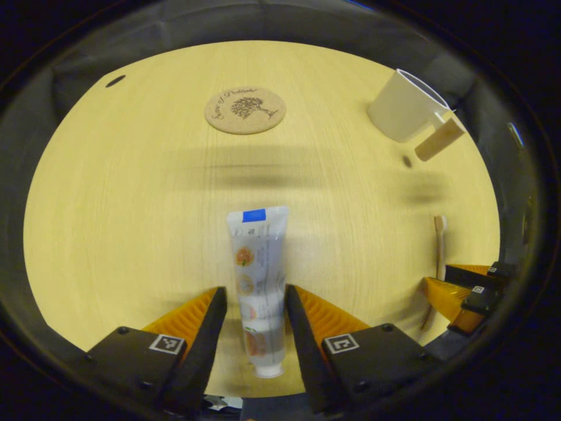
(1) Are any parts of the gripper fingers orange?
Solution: Yes, the gripper fingers have orange parts.
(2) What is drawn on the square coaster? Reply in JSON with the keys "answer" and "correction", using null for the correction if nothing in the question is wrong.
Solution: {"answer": "a tree", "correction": "the coaster is round, not square"}
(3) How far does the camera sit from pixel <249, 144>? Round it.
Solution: approximately 7 in
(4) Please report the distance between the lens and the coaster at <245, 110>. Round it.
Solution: approximately 7 in
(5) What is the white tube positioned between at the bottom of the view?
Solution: Two black and orange gripper fingers
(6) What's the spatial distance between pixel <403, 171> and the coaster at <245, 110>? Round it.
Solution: approximately 8 in
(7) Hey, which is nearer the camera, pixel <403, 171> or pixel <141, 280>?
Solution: pixel <141, 280>
